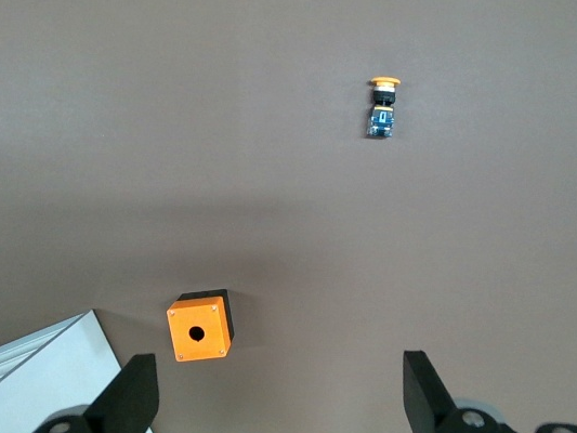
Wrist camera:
Compute the depth of point (507, 162) in camera coordinates.
[A] 29 cm
[B] 113 cm
[C] 57 cm
[D] 15 cm
[C] 57 cm
Say the depth of point (496, 106).
[A] 56 cm
[B] 96 cm
[C] 165 cm
[A] 56 cm
How far off is point (165, 374) from whoever took this picture?
[A] 67 cm
[B] 135 cm
[C] 271 cm
[A] 67 cm
